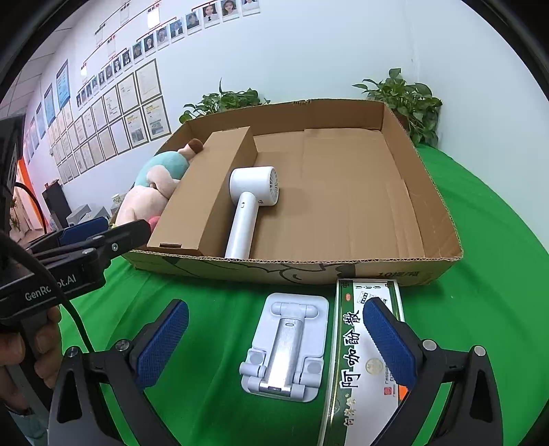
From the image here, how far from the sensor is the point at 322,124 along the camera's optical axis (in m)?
0.40

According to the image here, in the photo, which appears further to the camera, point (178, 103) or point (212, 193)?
point (178, 103)

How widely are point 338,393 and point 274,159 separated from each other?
369 mm

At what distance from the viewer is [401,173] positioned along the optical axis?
0.961 feet

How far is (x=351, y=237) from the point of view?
25.5 cm

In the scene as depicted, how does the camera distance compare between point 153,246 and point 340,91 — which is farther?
point 340,91

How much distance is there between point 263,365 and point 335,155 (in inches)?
13.44

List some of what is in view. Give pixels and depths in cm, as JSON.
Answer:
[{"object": "long brown carton", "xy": [209, 192], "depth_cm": 25.7}, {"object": "white folding stand", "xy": [285, 343], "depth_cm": 16.8}, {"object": "green-and-white medicine box", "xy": [360, 360], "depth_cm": 12.7}, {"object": "large open cardboard box", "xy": [436, 206], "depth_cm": 19.1}, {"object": "plush toy", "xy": [154, 182], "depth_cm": 26.2}, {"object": "white hair dryer", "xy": [247, 206], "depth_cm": 26.6}]

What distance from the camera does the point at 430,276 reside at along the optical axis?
0.566 feet

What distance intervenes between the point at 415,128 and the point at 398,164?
0.70 meters

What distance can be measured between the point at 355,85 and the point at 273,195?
1.03m

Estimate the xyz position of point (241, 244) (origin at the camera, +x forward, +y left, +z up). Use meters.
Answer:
(0.245, 0.039, -0.007)

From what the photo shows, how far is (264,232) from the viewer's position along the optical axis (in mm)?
283

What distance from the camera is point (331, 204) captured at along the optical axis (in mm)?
289

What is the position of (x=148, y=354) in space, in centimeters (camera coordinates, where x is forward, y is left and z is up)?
(6.4, 5.1, -4.7)

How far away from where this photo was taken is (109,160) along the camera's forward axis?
1.55 m

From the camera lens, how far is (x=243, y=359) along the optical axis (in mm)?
175

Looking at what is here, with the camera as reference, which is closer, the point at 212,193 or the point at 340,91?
the point at 212,193
